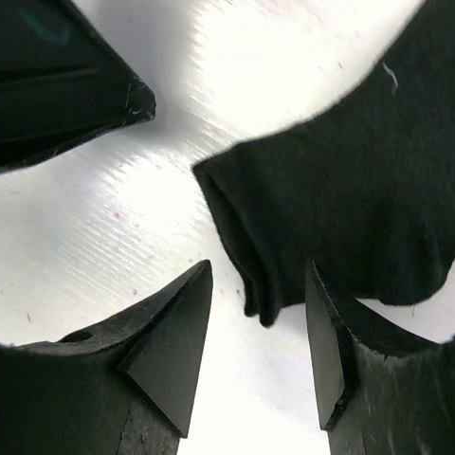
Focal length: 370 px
[request] need to line the fingers up with the dark sock @ (374,190), which way, left or right?
(1) right
(2) left
[reply] (1)
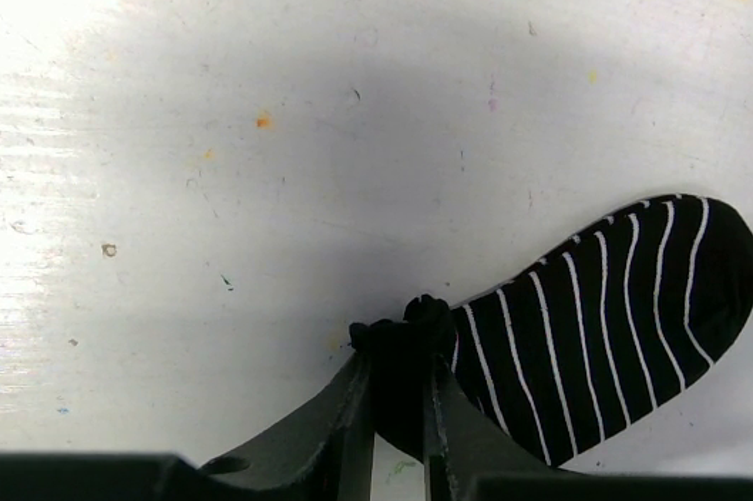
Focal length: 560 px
[request] need to line the fingers up with the striped sock @ (585,343), which way, left or right?
(1) right
(2) left
[reply] (1)
